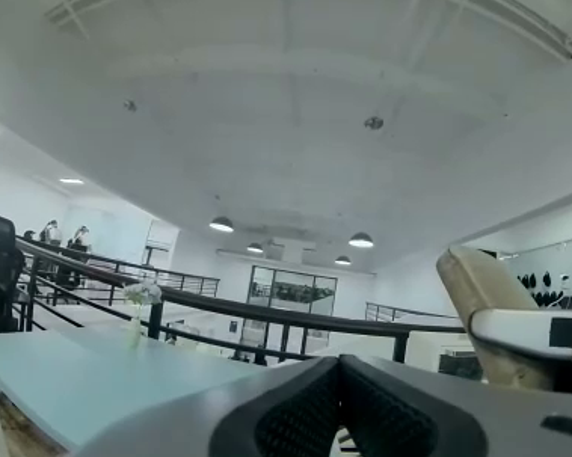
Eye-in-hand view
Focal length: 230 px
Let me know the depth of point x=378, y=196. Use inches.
177.1 in.
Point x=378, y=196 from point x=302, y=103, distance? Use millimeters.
2571 mm.
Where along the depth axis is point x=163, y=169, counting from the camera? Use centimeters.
447.1 cm.
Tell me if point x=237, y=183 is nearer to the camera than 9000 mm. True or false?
True.
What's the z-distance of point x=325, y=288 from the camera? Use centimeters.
709.2 cm.
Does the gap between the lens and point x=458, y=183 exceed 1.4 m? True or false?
True.
